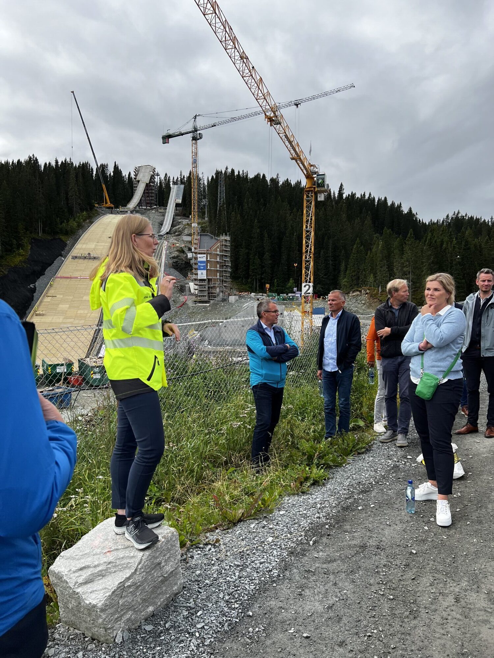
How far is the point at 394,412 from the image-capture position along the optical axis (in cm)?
568

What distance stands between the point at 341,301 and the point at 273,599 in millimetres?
3727

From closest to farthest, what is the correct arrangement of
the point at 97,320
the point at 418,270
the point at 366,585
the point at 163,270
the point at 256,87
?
the point at 366,585 < the point at 97,320 < the point at 256,87 < the point at 163,270 < the point at 418,270

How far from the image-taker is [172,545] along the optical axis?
8.57 ft

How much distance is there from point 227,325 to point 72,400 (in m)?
10.3

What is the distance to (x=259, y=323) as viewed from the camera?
196 inches

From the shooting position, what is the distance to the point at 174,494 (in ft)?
13.6

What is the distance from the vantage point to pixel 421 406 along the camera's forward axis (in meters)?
3.79

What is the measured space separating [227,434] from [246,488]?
1.15 m

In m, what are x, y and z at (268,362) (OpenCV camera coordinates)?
(0.24, 0.37, 4.81)

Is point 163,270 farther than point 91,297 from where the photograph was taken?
Yes

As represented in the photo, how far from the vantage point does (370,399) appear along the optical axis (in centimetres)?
706

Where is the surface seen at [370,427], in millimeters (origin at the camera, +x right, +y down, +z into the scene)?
(1766, 1400, 6238)

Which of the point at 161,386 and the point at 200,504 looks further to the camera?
the point at 200,504

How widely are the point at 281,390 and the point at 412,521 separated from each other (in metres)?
1.89

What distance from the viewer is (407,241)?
76.1m

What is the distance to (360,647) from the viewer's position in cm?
228

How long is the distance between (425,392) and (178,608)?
7.93 feet

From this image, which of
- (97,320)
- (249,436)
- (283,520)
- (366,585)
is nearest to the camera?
(366,585)

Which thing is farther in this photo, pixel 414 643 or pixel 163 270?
pixel 163 270

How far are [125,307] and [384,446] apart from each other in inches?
162

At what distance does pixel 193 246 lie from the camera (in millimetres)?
66500

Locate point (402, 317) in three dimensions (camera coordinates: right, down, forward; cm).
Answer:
(201, -15, 564)
